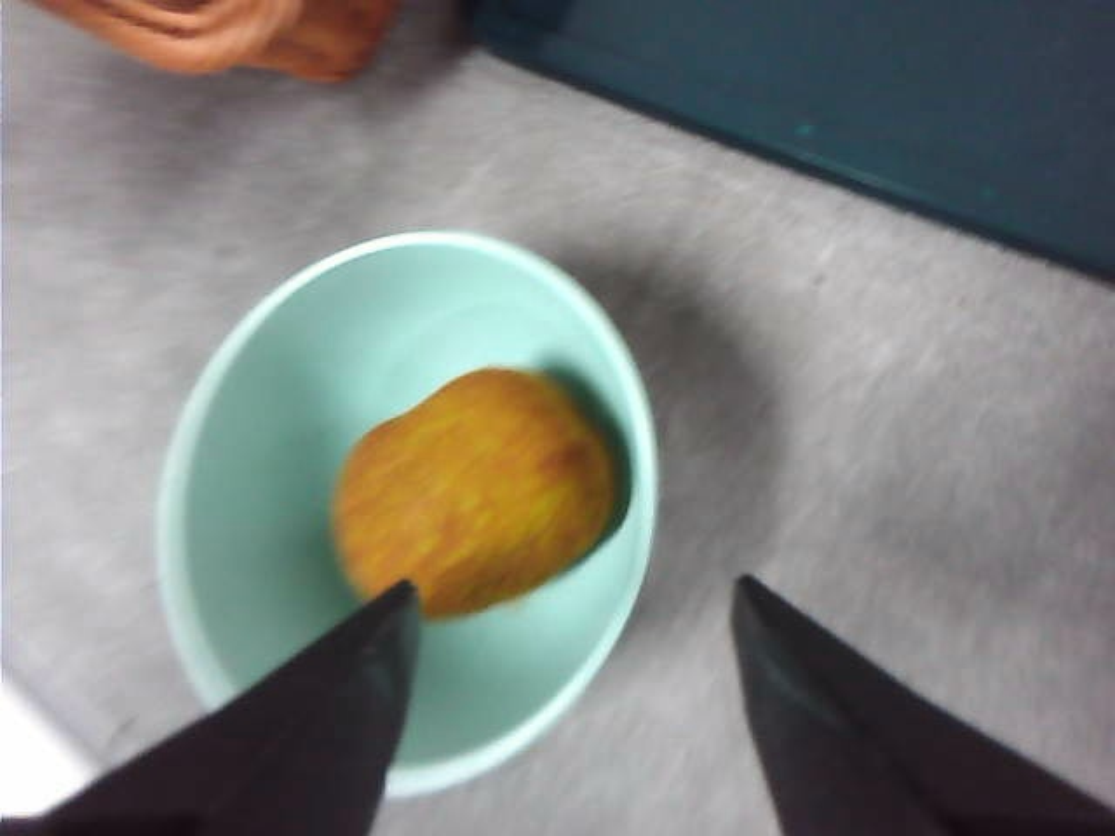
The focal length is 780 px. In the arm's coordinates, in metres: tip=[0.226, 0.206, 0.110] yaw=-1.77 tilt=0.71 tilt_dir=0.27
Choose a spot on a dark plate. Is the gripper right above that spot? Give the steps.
Dark plate: at (871, 105)
Going straight down, the gripper lands at: (635, 606)
Gap right in the image ≈ 0.053 m
Gap up in the image ≈ 0.129 m
Image right, in the arm's axes = (cos(yaw), sin(yaw)) = (cos(-1.77), sin(-1.77)) = (-0.198, -0.980)
Image up, in the arm's axes = (-sin(yaw), cos(yaw)) = (0.980, -0.198)
Move = gap right · image right + gap up · image up = 0.053 · (-0.198, -0.980) + 0.129 · (0.980, -0.198) = (0.116, -0.077) m
Target = tip + move = (0.226, 0.206) + (0.116, -0.077) = (0.342, 0.129) m
Distance to move = √(0.116² + (-0.077)²) = 0.139 m
Lined up (within 0.02 m)? 0.139 ≥ 0.02, so no
